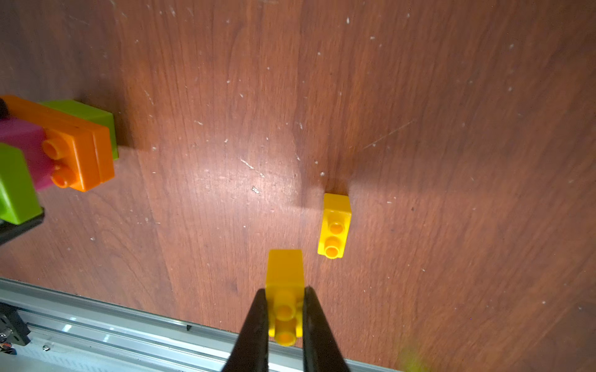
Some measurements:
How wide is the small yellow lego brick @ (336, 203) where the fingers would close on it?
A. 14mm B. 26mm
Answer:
A. 14mm
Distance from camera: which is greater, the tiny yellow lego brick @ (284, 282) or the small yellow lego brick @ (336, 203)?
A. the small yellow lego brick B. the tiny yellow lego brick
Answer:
A. the small yellow lego brick
